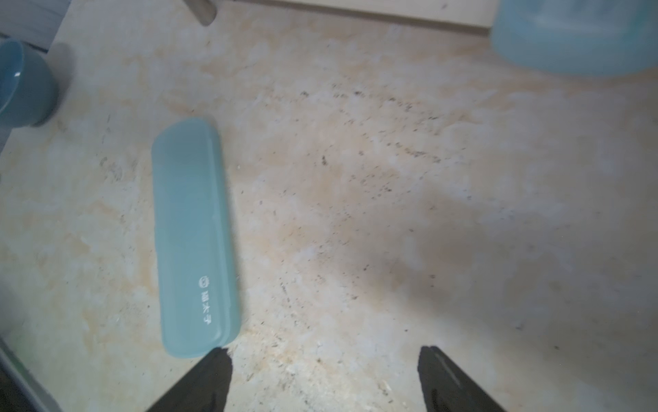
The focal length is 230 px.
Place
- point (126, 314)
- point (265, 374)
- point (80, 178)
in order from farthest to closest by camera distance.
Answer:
point (80, 178), point (126, 314), point (265, 374)

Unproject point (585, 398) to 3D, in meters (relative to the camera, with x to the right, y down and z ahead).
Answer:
(0.157, 0.101, 0.138)

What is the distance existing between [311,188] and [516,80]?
0.175m

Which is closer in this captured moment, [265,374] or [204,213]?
[265,374]

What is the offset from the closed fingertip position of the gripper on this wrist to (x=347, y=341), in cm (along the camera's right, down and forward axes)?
(1.7, 4.0, 8.4)

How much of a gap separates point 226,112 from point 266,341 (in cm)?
21.6

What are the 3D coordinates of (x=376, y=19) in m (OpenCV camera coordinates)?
(0.047, -0.170, 0.213)

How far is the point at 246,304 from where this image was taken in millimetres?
208

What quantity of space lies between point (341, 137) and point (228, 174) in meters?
0.120

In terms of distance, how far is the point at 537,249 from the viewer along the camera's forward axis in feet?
0.509

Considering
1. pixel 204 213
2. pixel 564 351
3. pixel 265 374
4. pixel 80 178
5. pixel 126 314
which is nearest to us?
pixel 564 351

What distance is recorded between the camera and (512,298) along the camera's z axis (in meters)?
0.155

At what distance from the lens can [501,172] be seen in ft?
0.549

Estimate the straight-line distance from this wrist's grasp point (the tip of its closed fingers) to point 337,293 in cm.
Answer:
9.2

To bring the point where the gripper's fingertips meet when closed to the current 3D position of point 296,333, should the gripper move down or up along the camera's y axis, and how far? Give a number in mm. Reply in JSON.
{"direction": "down", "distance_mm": 40}

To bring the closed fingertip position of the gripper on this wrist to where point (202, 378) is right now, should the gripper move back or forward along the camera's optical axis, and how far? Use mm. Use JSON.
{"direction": "back", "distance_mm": 23}

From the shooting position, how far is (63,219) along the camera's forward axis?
0.970 ft

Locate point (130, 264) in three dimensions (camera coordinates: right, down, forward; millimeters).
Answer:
(-214, 49, 253)

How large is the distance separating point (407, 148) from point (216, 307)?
202mm

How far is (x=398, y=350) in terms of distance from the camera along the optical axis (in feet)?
0.554

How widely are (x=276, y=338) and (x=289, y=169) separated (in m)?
0.138

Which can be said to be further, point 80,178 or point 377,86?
point 80,178

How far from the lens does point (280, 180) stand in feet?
0.710

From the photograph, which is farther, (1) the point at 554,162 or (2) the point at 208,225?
(2) the point at 208,225

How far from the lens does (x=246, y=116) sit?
0.783ft

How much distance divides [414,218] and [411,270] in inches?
1.44

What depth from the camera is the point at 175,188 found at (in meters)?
0.235
